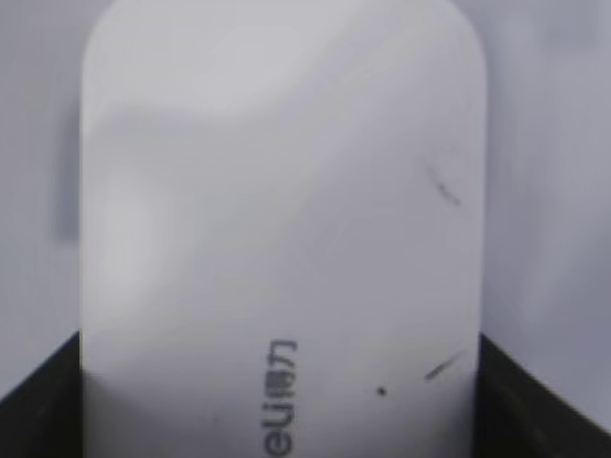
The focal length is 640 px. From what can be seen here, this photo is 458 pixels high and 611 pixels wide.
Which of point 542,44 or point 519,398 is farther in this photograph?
point 542,44

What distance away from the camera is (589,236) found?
142mm

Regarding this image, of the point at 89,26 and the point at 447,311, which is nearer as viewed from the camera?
the point at 447,311

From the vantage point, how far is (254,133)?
0.095 m

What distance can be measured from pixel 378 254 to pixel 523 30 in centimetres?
6.7

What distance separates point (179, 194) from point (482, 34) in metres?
0.076

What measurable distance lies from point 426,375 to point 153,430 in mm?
42

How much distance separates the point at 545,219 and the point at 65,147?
0.103 m

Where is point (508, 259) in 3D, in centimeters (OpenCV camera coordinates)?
(4.4, 0.7, 14.1)

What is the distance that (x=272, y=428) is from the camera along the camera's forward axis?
0.316 feet

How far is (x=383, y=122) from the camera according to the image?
96 mm

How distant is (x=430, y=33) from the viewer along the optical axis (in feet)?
0.315

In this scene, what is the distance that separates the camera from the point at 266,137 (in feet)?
0.311

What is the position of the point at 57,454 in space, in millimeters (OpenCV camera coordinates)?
(-33, 30, 85)

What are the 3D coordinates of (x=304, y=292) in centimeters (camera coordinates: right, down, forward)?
(0.0, 0.9, 9.6)

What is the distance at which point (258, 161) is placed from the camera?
9.5 cm

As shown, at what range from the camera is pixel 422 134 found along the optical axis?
0.096 m

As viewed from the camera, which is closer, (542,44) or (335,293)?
(335,293)

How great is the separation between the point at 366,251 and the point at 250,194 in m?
0.019

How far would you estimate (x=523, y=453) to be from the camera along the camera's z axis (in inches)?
3.24

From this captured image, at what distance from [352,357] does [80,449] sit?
0.043 meters
